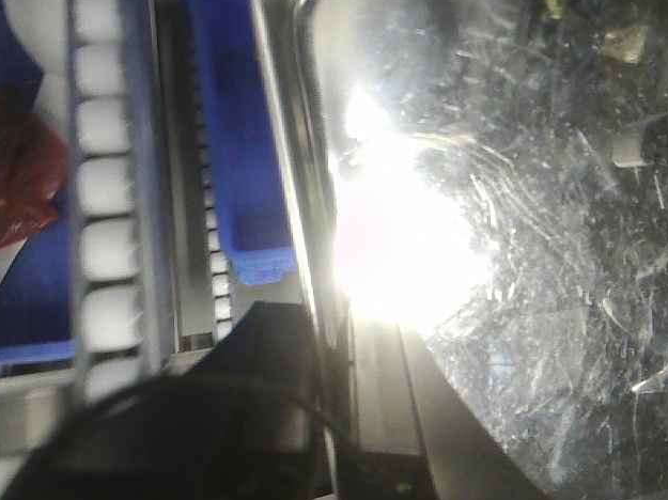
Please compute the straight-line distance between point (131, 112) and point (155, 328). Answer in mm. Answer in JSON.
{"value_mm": 119}
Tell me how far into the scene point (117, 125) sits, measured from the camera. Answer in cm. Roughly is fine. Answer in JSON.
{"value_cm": 28}
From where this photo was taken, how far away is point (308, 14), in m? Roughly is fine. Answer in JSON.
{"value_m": 0.13}
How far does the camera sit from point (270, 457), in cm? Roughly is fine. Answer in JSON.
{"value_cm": 8}
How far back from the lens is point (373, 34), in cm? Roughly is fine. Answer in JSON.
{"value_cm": 14}
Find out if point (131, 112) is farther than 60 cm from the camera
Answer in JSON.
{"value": false}
